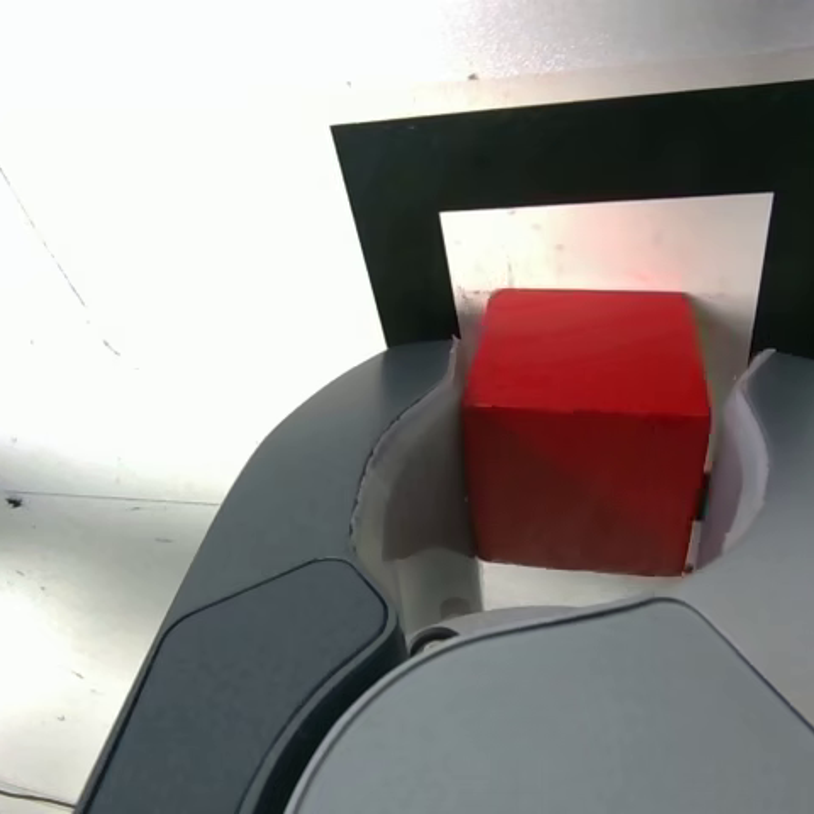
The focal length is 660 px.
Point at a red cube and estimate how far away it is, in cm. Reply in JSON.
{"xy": [587, 426], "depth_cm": 10.8}
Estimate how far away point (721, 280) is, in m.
0.129
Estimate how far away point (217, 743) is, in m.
0.060
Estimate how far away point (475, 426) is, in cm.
11.2
